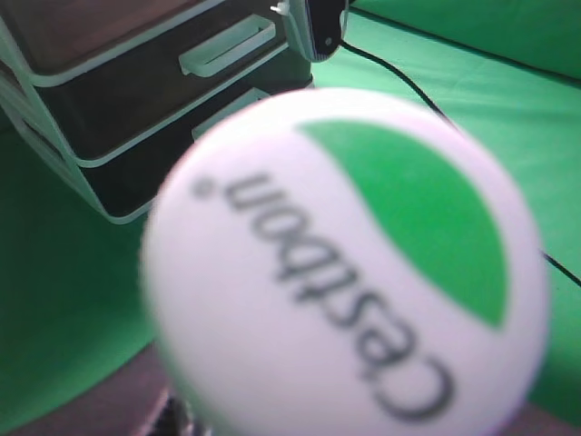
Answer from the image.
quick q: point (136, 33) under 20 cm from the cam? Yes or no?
No.

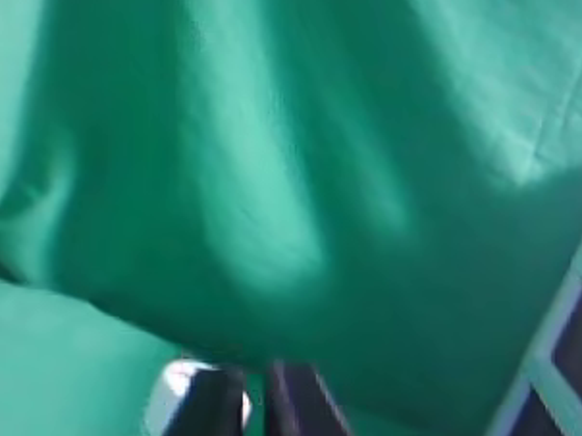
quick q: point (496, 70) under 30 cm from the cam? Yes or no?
No.

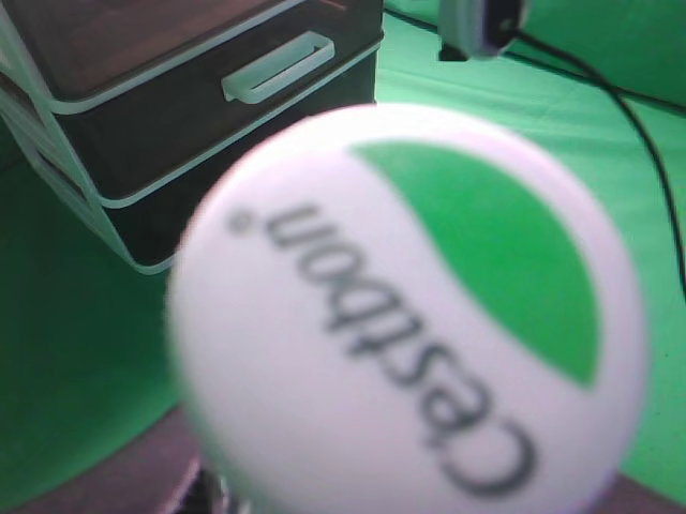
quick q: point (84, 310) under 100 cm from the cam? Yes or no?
Yes.

